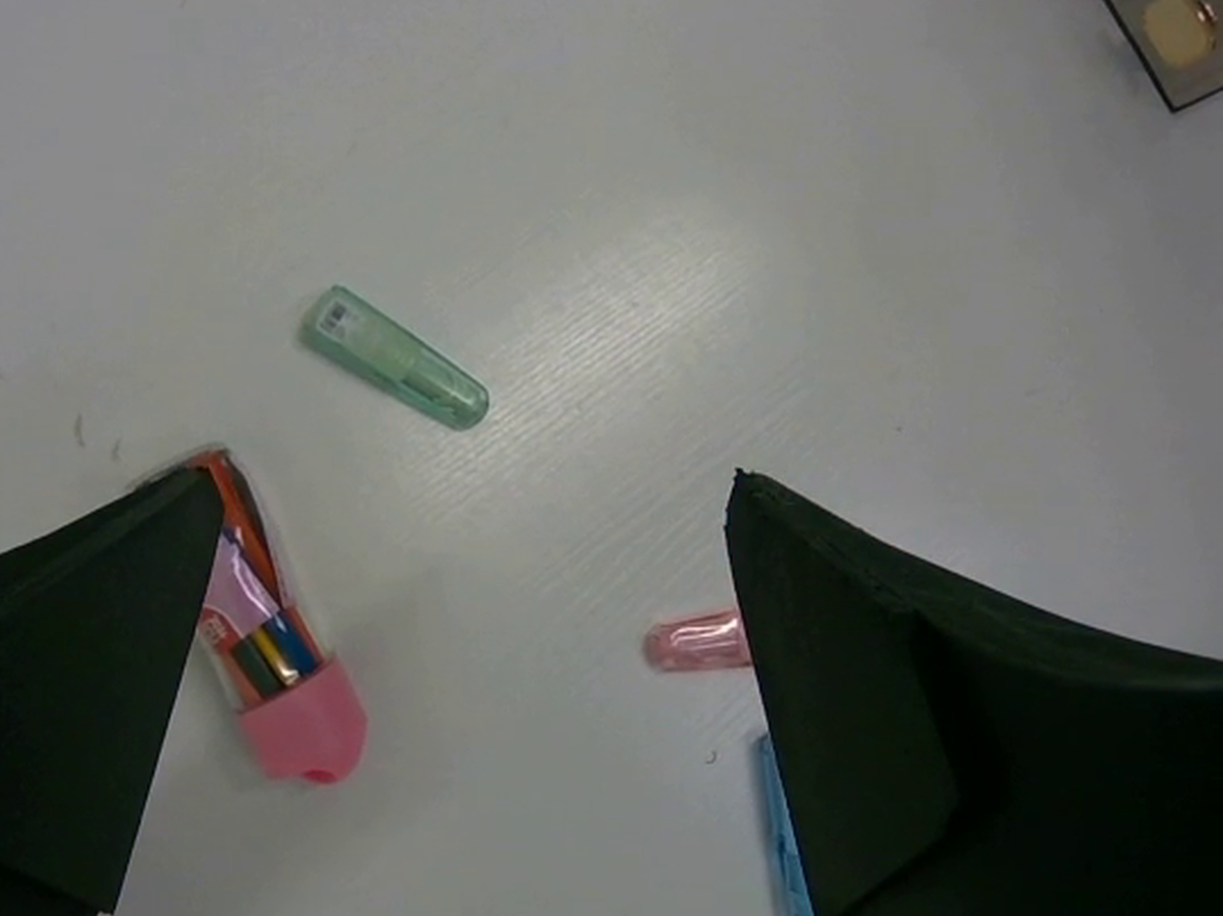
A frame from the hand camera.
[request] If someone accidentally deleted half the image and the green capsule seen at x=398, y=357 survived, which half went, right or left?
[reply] right
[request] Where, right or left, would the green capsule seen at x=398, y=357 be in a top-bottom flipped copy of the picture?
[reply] left
